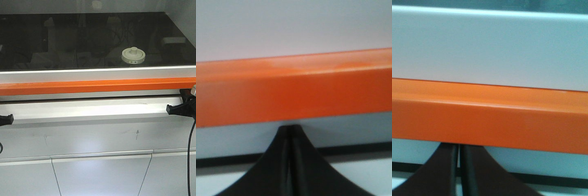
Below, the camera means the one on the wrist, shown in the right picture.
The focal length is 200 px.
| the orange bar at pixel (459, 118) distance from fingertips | 3.5 cm |
